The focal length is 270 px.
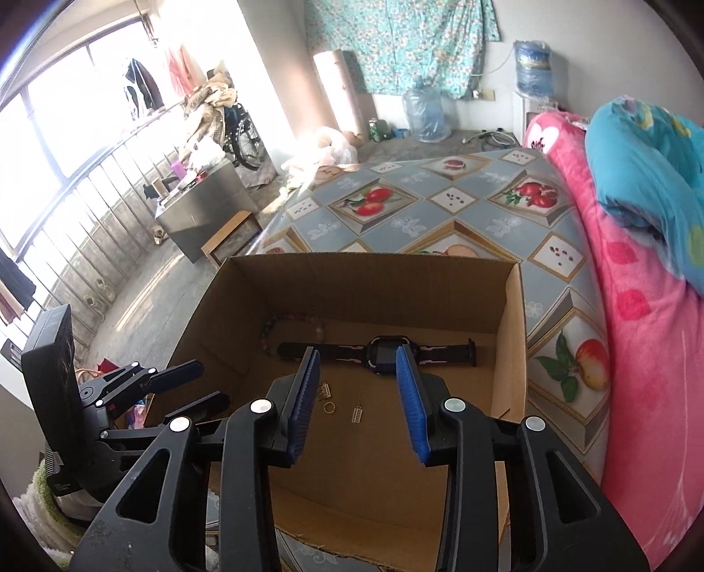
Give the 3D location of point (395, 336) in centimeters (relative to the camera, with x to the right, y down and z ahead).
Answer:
(3.8, 4.8, 27.8)

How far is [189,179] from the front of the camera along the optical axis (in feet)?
4.12

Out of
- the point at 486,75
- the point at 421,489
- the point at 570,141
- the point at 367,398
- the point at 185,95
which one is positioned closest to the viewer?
the point at 421,489

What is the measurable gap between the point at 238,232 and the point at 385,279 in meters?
1.23

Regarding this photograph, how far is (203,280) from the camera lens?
4.348ft

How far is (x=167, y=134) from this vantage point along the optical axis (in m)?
1.78

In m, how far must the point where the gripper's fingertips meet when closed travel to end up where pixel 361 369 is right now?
0.16

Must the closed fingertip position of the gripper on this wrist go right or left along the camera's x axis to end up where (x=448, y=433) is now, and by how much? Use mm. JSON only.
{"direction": "right", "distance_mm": 25}

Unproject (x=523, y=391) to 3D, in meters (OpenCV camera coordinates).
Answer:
(0.091, 0.056, 0.122)

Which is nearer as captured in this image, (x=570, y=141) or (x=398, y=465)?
(x=398, y=465)

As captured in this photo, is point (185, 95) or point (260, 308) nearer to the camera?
point (260, 308)

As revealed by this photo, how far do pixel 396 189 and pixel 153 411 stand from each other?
1.644ft

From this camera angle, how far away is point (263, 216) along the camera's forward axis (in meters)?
1.53

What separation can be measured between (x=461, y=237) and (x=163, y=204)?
5.202 ft

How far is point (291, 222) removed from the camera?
504mm

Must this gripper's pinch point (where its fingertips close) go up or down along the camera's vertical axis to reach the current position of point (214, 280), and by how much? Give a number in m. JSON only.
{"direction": "up", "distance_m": 0.047}

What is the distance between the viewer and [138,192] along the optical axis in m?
1.70

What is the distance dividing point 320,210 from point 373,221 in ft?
0.41

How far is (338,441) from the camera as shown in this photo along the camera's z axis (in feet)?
0.78

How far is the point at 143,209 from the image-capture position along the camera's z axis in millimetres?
1786

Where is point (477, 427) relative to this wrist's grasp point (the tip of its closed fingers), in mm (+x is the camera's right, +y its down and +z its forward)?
(32, 3, -65)

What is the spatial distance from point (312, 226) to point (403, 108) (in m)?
1.76

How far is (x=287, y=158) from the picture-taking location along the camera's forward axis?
5.622 ft

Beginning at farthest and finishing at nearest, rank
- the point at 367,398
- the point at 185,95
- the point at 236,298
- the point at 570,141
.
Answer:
the point at 185,95, the point at 570,141, the point at 236,298, the point at 367,398

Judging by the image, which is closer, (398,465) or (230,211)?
(398,465)

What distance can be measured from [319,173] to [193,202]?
1.06 m

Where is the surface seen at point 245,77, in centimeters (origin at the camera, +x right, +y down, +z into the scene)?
(-74.2, -138.1, 123.6)
